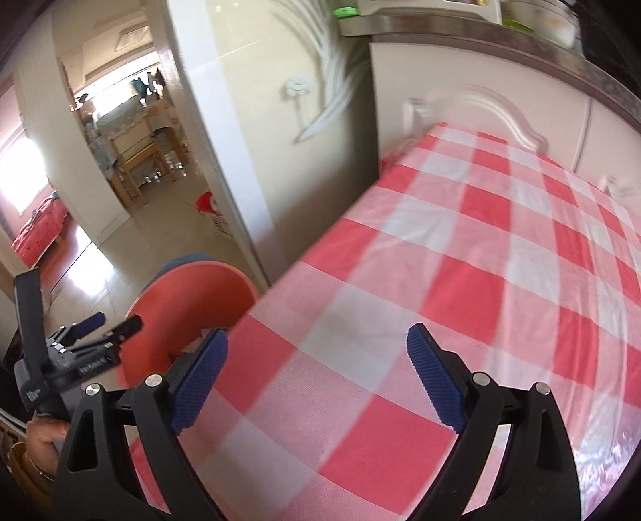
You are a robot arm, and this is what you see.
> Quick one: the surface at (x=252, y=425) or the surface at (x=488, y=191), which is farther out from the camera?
surface at (x=488, y=191)
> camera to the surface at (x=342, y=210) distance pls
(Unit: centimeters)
64.5
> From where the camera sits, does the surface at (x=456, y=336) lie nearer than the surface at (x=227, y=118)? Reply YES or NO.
YES
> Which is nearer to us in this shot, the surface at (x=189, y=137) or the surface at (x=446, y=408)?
surface at (x=446, y=408)
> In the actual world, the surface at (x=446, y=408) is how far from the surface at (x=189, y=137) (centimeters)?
55.6
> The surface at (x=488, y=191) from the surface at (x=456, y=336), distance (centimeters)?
17.0
